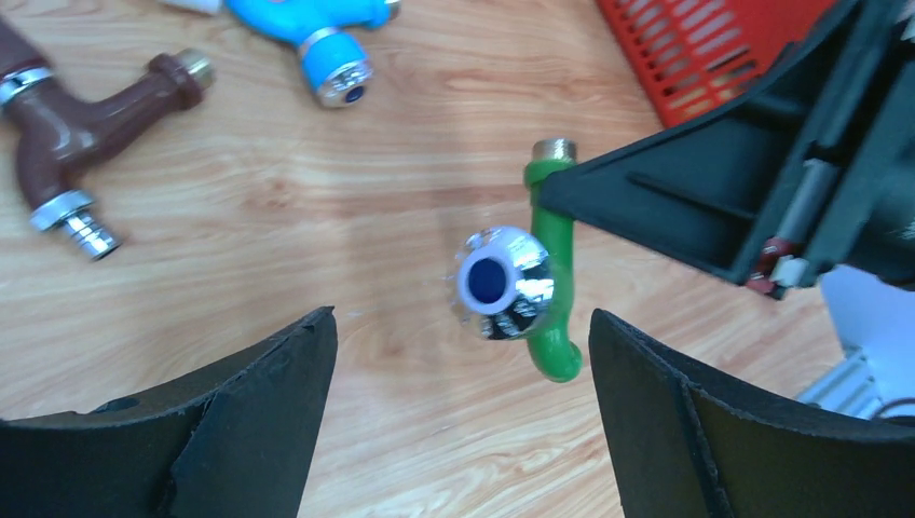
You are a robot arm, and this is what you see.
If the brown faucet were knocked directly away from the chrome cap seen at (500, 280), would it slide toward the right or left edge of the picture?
left
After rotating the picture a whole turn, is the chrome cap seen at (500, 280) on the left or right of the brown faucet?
right
